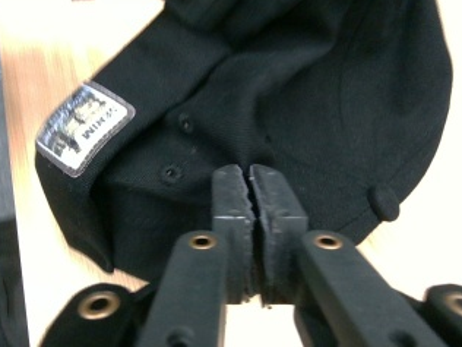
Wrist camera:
The small silvery label at (94, 114) — how wide is it in reality in cm? Return JSON. Answer: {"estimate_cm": 3.3}
How far is it from the cap at (328, 106) over to the small silvery label at (94, 114) in cm? Return JSON. Answer: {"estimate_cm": 11.7}
